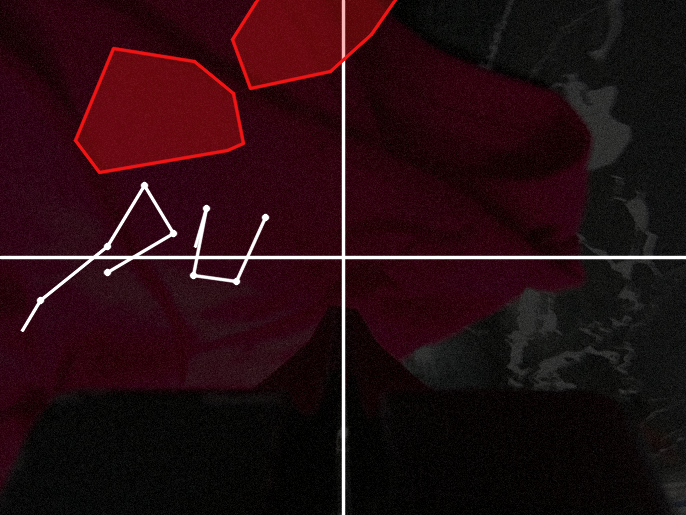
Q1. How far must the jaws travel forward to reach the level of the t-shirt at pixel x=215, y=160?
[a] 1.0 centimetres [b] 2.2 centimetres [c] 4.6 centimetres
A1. b

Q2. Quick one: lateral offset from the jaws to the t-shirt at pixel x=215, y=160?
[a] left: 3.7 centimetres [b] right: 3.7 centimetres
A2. a

